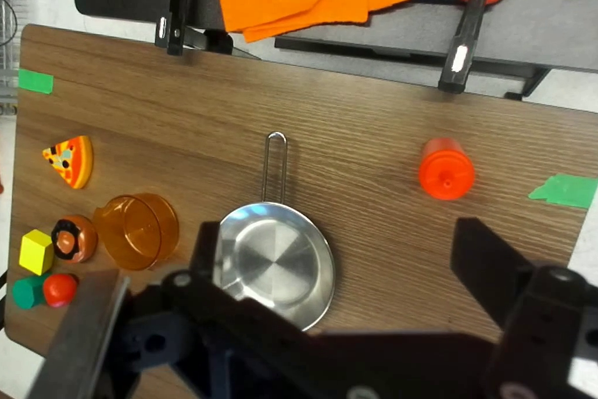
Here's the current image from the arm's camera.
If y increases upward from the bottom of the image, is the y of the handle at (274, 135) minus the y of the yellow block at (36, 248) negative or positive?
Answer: Positive
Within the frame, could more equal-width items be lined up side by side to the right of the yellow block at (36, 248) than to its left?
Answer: Yes
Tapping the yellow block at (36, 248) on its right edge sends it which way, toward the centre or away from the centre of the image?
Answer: Away from the centre
